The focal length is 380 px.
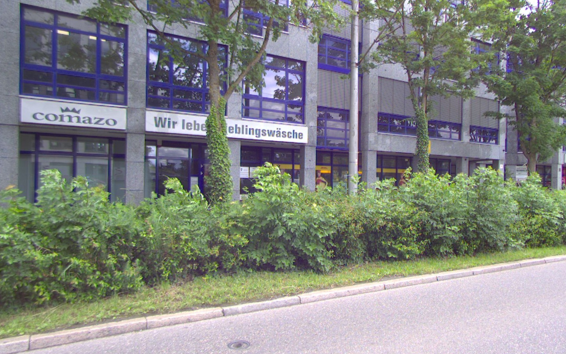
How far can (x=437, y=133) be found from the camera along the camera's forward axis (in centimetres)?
2208

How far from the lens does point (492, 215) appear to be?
8.12 meters

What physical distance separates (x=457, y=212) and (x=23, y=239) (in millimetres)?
7132

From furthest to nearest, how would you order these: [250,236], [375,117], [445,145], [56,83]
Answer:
[445,145] → [375,117] → [56,83] → [250,236]

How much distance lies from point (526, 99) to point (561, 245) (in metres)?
10.3

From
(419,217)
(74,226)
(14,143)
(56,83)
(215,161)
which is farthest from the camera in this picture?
(14,143)

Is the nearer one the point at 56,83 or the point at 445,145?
the point at 56,83

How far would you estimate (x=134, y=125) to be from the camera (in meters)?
13.9

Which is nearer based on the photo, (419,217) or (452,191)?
(419,217)

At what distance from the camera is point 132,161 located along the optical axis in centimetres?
1402

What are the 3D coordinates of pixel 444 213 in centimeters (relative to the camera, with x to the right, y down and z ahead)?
(320, 70, 749)

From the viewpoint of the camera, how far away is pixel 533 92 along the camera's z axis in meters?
16.3

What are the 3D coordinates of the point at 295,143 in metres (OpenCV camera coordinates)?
(0.60, -1.53, 18.30)

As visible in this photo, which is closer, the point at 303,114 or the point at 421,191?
the point at 421,191

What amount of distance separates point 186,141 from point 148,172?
6.84 feet

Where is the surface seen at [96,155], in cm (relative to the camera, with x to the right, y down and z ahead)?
(-763, -86, 1602)

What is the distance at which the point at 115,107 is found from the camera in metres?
13.5

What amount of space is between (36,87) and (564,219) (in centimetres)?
1589

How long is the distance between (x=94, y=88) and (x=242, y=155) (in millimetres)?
7311

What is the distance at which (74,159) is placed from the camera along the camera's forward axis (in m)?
15.6

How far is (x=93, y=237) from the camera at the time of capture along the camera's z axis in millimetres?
4680

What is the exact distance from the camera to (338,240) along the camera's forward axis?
655cm

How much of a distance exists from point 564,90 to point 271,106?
1716cm
